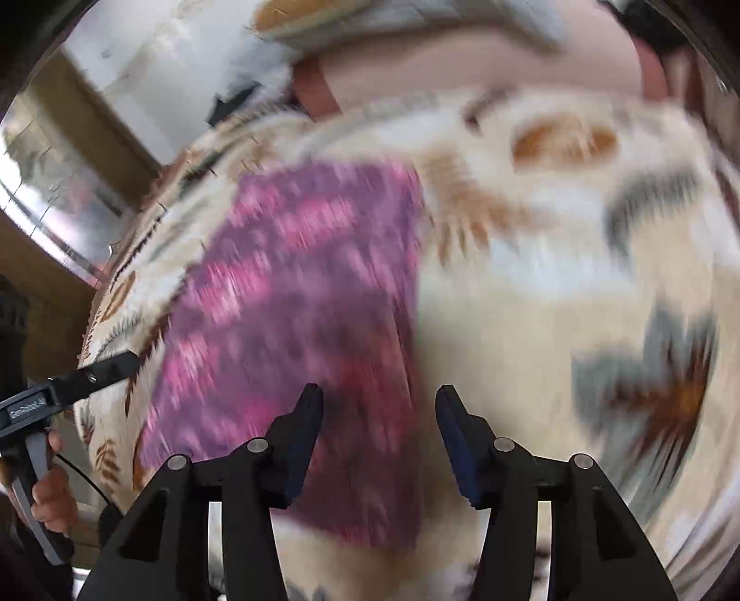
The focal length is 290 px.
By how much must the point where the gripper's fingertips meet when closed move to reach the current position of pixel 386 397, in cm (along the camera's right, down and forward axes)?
(0.5, 0.3, 0.5)

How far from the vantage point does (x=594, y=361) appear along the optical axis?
0.121 meters

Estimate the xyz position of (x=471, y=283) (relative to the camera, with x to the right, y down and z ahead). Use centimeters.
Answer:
(6.1, -2.0, 17.0)

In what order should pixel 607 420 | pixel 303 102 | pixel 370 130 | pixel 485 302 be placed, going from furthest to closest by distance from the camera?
pixel 303 102
pixel 370 130
pixel 485 302
pixel 607 420

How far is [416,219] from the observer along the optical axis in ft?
0.661

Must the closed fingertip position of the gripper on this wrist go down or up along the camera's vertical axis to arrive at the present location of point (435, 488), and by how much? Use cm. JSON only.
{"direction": "down", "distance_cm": 5.1}

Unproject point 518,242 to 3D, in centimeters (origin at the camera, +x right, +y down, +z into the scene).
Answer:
(9.8, -5.0, 17.2)

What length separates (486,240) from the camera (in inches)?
7.15

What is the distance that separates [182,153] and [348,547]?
886 mm

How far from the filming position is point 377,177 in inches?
8.17

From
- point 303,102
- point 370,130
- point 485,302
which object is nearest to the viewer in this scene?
point 485,302

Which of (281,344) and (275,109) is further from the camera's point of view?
(275,109)

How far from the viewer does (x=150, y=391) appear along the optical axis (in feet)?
0.703

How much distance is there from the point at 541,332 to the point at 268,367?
6.20 inches

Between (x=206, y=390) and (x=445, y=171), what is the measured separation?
0.866 ft

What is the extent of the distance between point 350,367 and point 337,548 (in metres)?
0.105

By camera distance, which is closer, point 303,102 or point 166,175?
point 303,102

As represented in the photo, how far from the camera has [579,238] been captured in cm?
15.6

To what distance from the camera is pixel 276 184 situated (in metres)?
0.247

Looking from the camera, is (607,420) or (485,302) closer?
(607,420)

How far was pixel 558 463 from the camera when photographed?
0.065m

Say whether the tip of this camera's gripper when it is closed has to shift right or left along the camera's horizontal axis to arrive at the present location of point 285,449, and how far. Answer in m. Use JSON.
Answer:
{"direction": "left", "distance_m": 0.027}

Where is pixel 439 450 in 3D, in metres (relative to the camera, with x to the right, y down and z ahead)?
(0.033, 0.070, 0.132)

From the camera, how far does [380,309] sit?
0.516ft

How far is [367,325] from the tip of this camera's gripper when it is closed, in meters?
0.040

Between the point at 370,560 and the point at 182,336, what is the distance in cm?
20.1

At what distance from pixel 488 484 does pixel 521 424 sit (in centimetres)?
7.4
